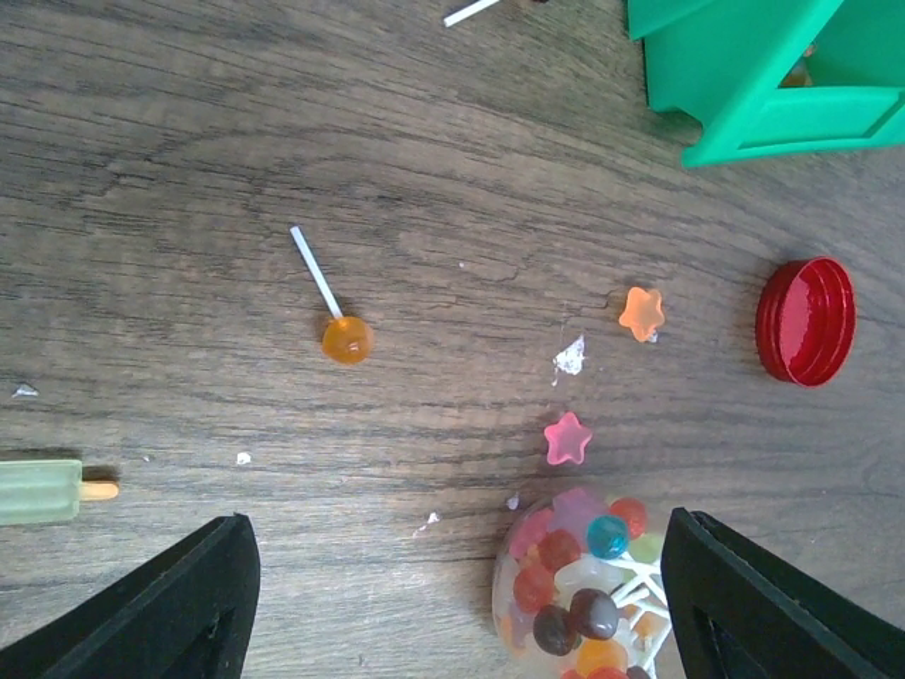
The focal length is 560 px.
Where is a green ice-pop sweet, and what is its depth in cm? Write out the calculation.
Pixel: (43, 491)
Endpoints: (57, 461), (60, 520)
Apparent size = sqrt((60 - 57)^2 + (520 - 461)^2) = 59 px
True size ≈ 1.5 cm
Distance = focal length * true size / apparent size = 560 * 1.5 / 59 = 14.2 cm
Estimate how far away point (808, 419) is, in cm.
29.7
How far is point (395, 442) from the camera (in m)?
0.183
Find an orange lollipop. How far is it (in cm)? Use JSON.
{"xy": [347, 343], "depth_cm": 16.8}
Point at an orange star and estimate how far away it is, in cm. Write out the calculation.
Pixel: (642, 317)
Endpoints: (636, 337), (653, 289)
Apparent size = sqrt((653 - 636)^2 + (337 - 289)^2) = 51 px
True size ≈ 2.1 cm
Distance = focal length * true size / apparent size = 560 * 2.1 / 51 = 23.1 cm
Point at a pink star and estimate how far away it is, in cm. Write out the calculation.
Pixel: (567, 437)
Endpoints: (567, 412), (569, 460)
Apparent size = sqrt((569 - 567)^2 + (460 - 412)^2) = 48 px
True size ≈ 1.9 cm
Distance = focal length * true size / apparent size = 560 * 1.9 / 48 = 22.2 cm
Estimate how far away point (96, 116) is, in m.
0.136
